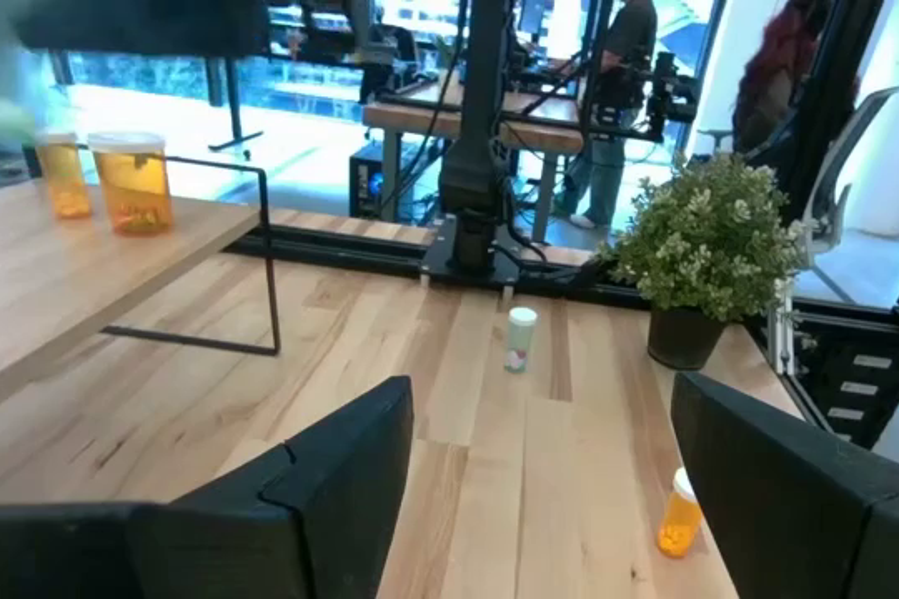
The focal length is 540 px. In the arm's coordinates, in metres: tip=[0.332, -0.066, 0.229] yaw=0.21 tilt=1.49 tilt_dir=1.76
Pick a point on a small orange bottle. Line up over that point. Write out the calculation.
Small orange bottle: at (681, 521)
Going straight down, the gripper lands: below the image
Error right in the image ≈ 0.146 m
Error up in the image ≈ 0.172 m
Image right, in the arm's axes = (cos(yaw), sin(yaw)) = (cos(0.21), sin(0.21)) = (0.978, 0.208)
Image up, in the arm's axes = (-sin(yaw), cos(yaw)) = (-0.208, 0.978)
Move = error right * image right + error up * image up = 0.146 * (0.978, 0.208) + 0.172 * (-0.208, 0.978) = (0.107, 0.199) m
Target = tip + move = (0.332, -0.066) + (0.107, 0.199) = (0.439, 0.133) m
Distance to move = sqrt(0.107^2 + 0.199^2) = 0.226 m
Lined up before the move (within 0.02 m)? 0.226 >= 0.02, so no
